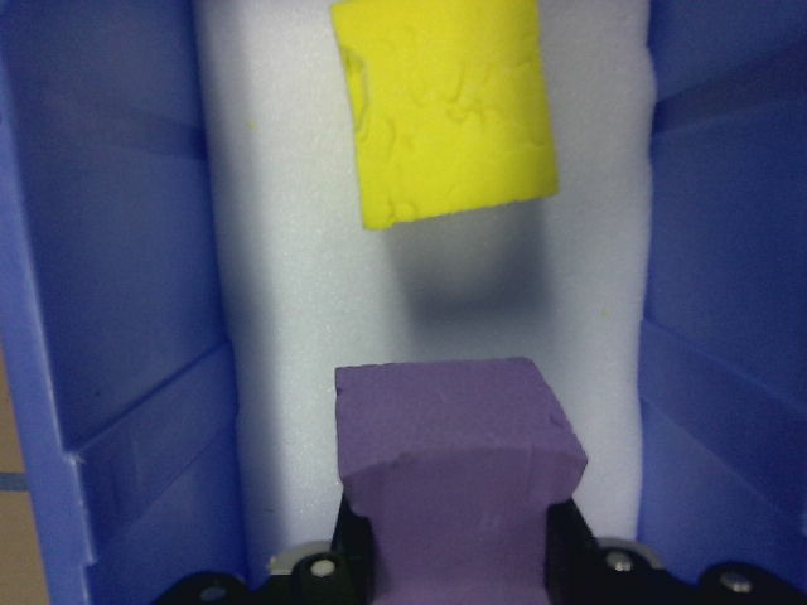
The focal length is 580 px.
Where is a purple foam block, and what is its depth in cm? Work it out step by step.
Pixel: (458, 450)
Edge pixels: (344, 488), (578, 479)
Apparent span = √((578 - 344)² + (488 - 479)²) = 234 px
Real span ≈ 5.1 cm
Depth = focal length · real span / apparent span = 580 · 5.1 / 234 = 12.6 cm
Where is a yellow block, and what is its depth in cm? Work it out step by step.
Pixel: (444, 76)
Edge pixels: (353, 115), (544, 86)
Apparent span = √((544 - 353)² + (115 - 86)²) = 193 px
Real span ≈ 5.5 cm
Depth = focal length · real span / apparent span = 580 · 5.5 / 193 = 16.5 cm
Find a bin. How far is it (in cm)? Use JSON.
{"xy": [121, 366], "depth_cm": 16.6}
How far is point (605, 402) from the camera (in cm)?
24.4
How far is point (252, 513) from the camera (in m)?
0.250
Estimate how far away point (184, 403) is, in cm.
20.0
